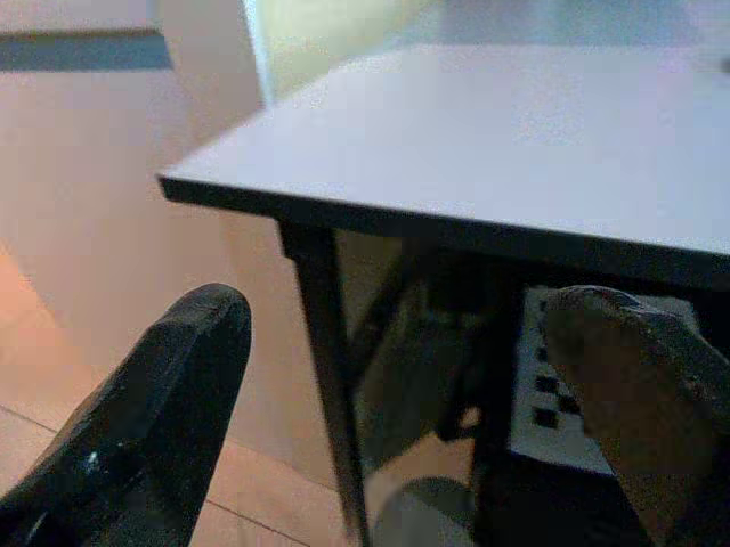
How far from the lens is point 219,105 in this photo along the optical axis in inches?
16.83

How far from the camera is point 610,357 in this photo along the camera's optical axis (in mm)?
82

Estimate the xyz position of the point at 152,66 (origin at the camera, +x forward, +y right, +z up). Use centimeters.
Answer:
(44.0, -20.1, 19.2)

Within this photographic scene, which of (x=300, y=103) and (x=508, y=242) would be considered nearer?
(x=508, y=242)

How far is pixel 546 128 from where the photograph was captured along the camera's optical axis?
27.1cm

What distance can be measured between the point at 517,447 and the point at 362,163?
1.585 ft

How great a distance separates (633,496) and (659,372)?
0.98 inches

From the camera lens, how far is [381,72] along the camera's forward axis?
41.8cm

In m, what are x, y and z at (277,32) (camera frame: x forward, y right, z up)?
(0.402, -0.074, 0.205)

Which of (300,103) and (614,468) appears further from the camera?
(300,103)

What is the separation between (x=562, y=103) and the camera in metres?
0.30

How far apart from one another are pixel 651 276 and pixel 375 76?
0.30 meters

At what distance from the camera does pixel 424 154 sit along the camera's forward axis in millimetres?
257

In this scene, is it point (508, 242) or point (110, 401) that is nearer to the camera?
point (110, 401)

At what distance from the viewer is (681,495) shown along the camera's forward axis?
0.07 m

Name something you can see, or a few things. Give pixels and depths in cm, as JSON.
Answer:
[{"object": "table leg", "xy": [330, 376], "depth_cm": 40.1}]

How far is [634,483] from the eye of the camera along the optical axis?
77 mm

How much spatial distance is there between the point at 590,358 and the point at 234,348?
70 millimetres
